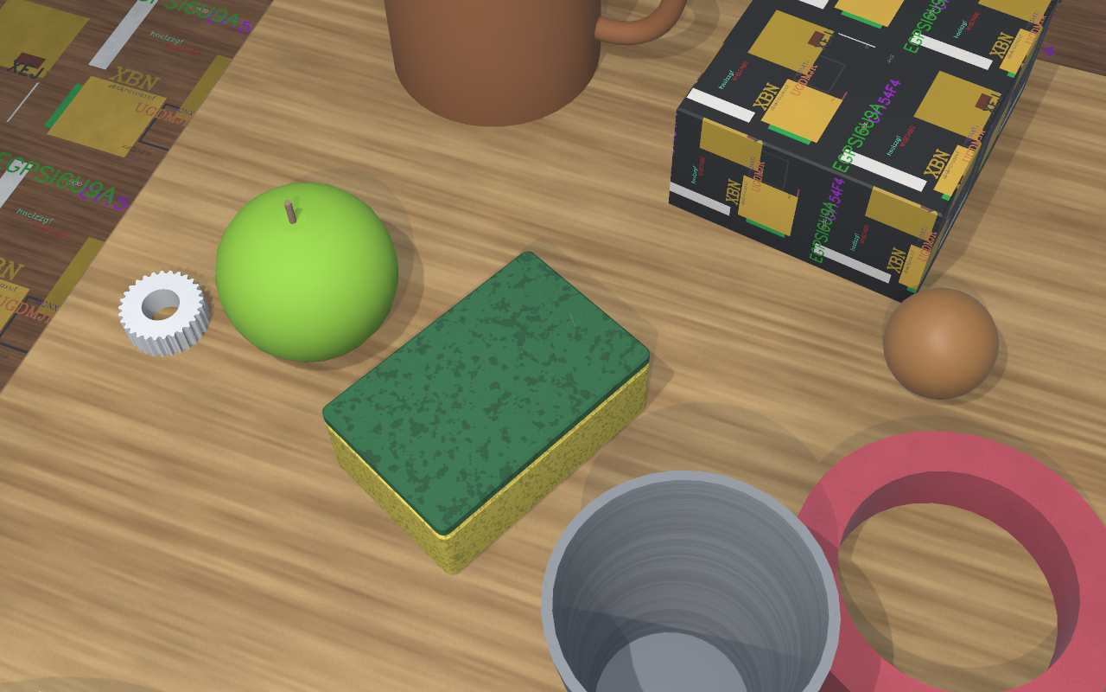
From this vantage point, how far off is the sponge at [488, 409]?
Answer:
approx. 453 mm
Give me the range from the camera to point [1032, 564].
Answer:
approx. 460 mm
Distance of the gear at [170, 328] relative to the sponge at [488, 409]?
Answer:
approx. 134 mm
